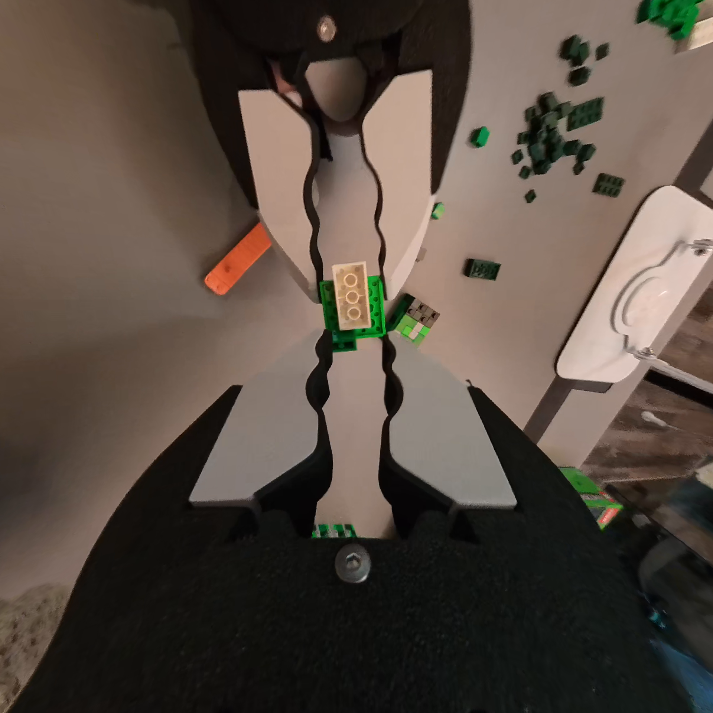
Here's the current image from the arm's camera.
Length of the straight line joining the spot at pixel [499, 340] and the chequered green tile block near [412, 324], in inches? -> Looks like 5.0 inches.
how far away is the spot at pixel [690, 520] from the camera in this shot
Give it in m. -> That's 2.628 metres.
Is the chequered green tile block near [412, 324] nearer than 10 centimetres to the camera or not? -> Nope.
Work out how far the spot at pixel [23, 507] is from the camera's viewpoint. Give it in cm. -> Looks like 24.1 centimetres.
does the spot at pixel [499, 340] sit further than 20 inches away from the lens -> Nope.
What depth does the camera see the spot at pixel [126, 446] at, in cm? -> Close to 24.8 centimetres.
